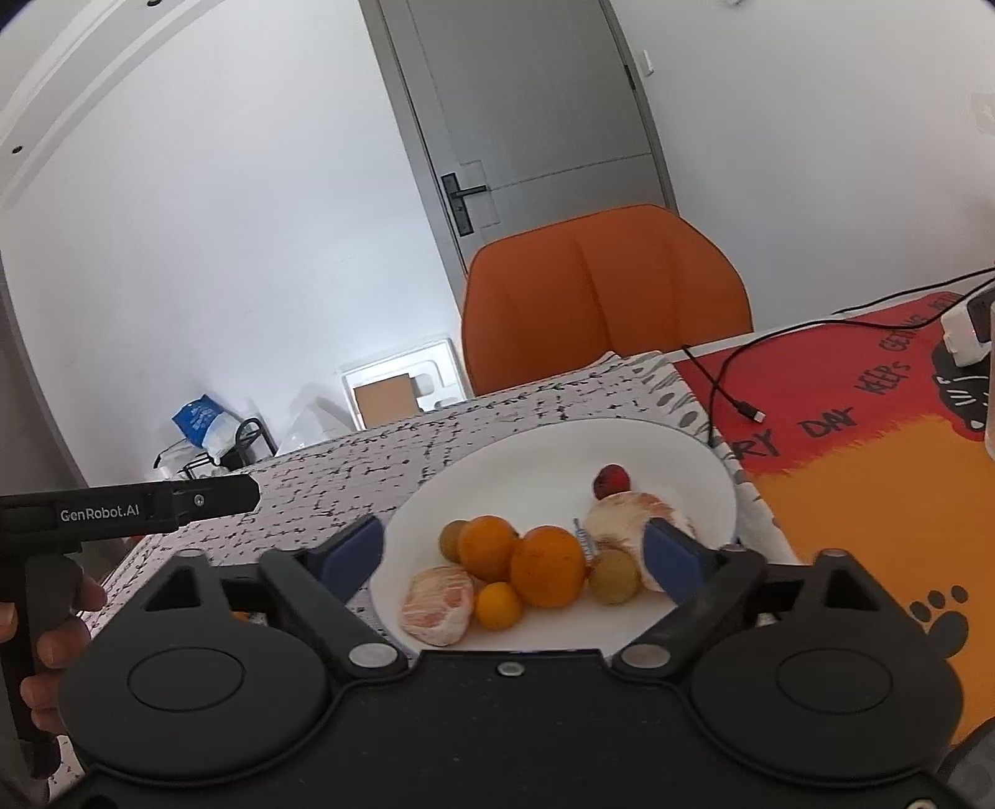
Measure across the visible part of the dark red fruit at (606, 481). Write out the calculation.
Real span ≈ 2.4 cm
Endpoints: (592, 486), (628, 474)
Span in the image = √((628 - 592)² + (486 - 474)²) = 38 px
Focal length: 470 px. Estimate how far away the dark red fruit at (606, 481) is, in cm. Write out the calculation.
Distance from the camera = focal length · real span / span in the image = 470 · 2.4 / 38 = 29.7 cm
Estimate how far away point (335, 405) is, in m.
1.873
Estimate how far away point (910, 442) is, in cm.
24.3
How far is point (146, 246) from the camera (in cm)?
153.4
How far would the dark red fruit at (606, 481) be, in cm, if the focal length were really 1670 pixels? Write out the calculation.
Distance from the camera = focal length · real span / span in the image = 1670 · 2.4 / 38 = 105.5 cm
